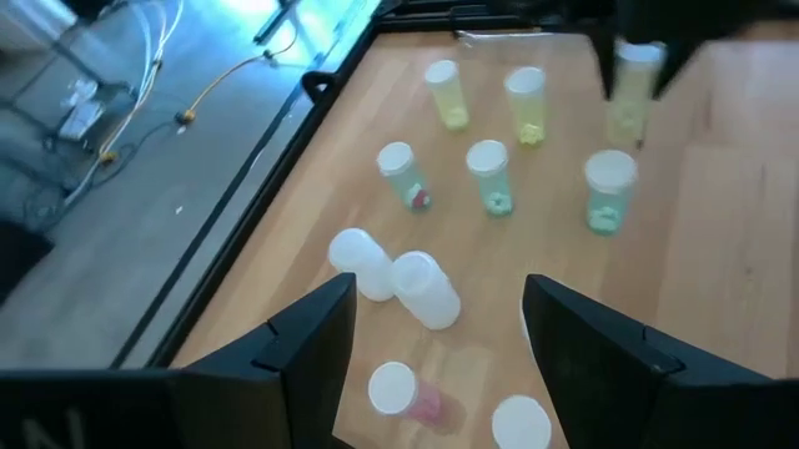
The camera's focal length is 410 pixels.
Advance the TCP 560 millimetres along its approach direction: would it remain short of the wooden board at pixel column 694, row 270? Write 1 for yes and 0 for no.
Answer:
0
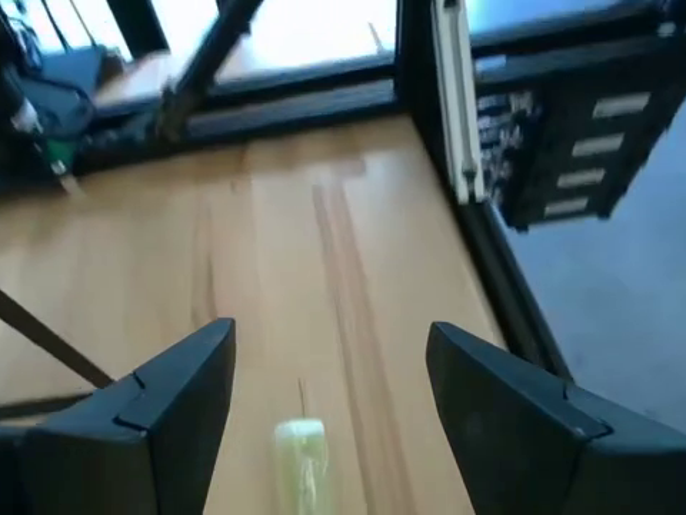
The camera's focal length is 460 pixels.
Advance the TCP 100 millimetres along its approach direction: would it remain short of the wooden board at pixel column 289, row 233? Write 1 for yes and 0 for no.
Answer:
1
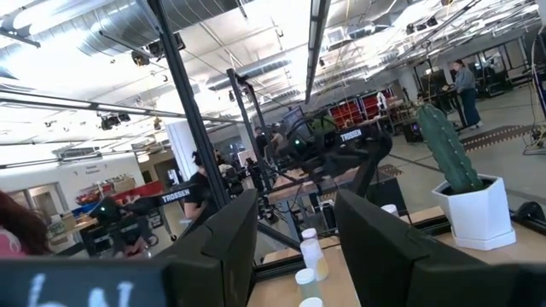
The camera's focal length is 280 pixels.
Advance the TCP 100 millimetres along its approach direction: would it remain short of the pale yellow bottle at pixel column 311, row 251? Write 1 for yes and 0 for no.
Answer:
1
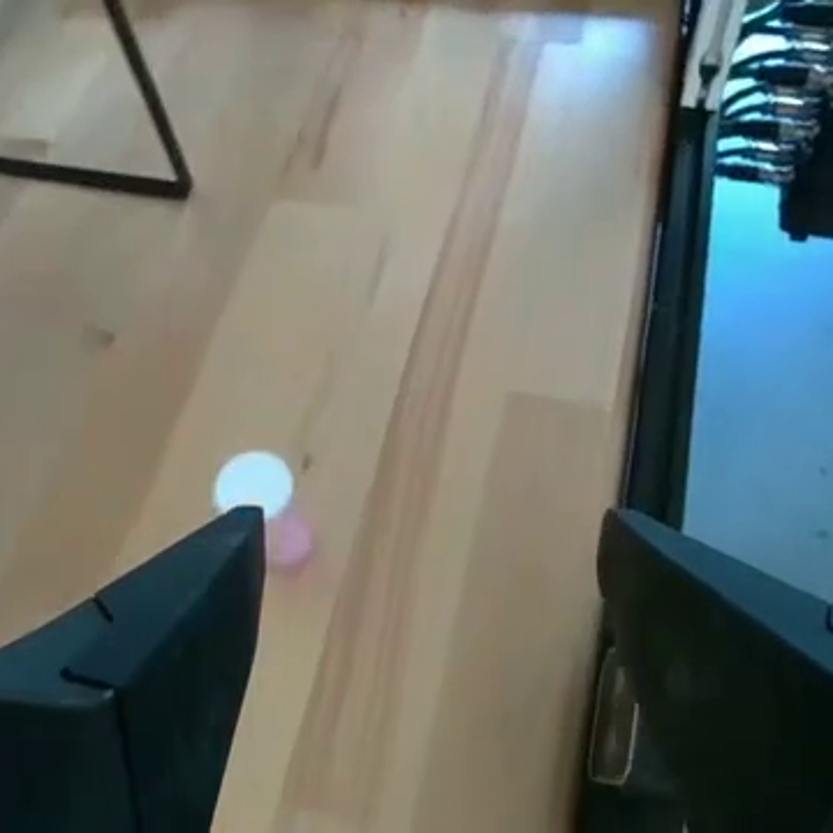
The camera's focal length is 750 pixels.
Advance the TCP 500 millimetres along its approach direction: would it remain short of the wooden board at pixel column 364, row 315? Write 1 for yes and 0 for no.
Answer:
0
